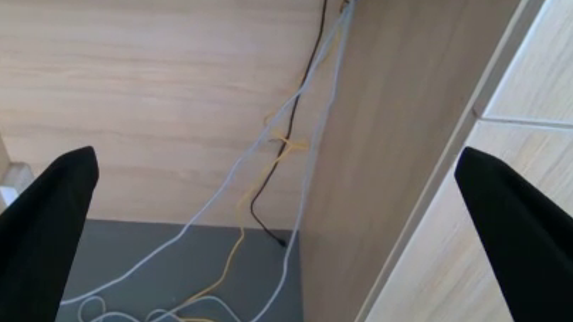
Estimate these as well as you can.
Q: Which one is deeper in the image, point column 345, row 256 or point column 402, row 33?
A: Point column 345, row 256.
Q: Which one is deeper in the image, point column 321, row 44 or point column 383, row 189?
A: Point column 321, row 44.
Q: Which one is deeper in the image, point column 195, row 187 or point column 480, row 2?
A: Point column 195, row 187.
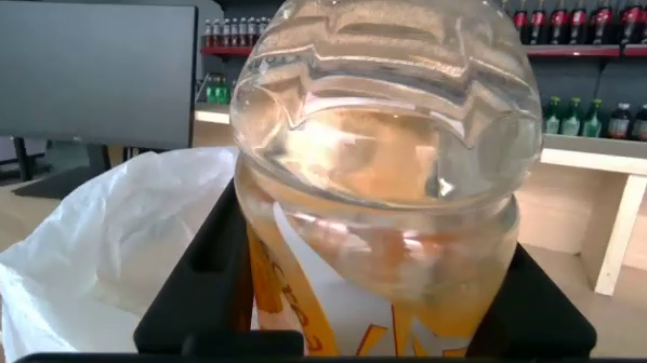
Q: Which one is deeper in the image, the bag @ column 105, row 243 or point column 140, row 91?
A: Point column 140, row 91.
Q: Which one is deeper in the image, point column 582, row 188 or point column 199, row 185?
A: Point column 582, row 188.
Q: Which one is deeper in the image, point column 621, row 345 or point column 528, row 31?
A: Point column 528, row 31.
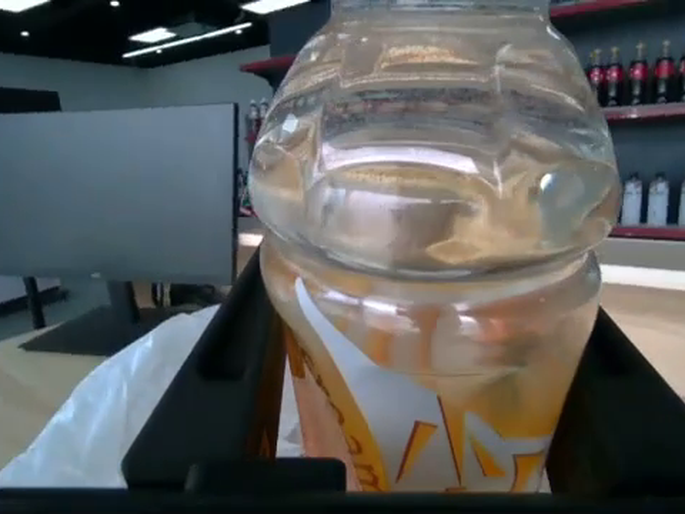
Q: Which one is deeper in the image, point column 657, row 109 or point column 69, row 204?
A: Point column 657, row 109.
